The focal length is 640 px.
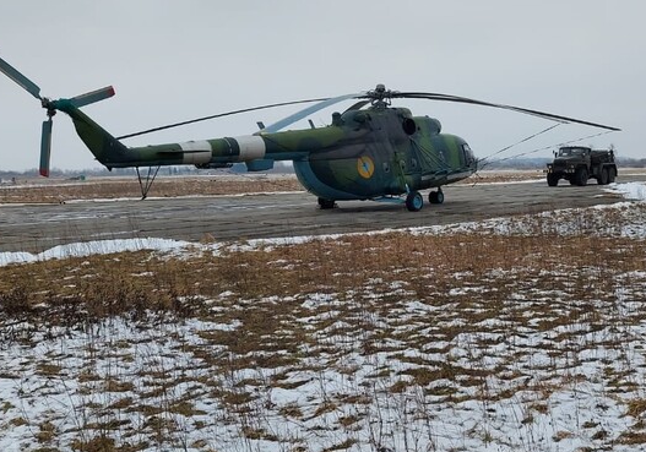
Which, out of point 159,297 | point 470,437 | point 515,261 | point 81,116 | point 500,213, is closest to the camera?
point 470,437

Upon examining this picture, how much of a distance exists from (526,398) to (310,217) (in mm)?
15523

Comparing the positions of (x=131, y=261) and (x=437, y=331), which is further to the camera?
(x=131, y=261)

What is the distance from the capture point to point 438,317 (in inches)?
304

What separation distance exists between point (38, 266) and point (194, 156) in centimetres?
549

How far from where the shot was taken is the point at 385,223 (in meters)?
18.0

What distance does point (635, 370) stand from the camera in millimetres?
5586

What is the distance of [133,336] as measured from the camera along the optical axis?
7446 millimetres

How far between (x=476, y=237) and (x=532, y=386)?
30.9 feet

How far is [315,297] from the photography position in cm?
898

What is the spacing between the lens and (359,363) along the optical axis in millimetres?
6155

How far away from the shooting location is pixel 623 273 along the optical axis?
986cm

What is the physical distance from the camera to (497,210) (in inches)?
847

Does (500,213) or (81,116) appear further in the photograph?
(500,213)

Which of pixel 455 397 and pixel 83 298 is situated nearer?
pixel 455 397

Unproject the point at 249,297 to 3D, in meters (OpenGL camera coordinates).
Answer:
(-1.04, -1.00, -9.14)

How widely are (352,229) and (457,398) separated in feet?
37.7

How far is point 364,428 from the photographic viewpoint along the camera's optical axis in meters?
4.74

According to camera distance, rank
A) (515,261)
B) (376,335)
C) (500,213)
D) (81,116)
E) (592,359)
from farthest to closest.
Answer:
1. (500,213)
2. (81,116)
3. (515,261)
4. (376,335)
5. (592,359)

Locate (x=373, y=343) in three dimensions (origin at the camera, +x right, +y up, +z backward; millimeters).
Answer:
(528, -1233, -6739)

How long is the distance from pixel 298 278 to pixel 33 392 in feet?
16.5

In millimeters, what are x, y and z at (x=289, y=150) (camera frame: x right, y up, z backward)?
(-967, 2228, -18889)

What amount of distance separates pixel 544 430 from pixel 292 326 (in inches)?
142
